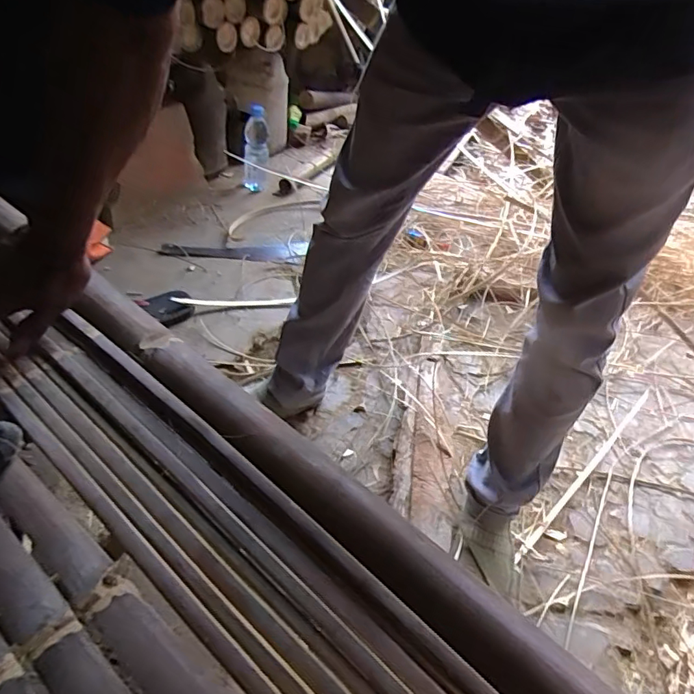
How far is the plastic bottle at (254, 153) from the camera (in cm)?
137.2
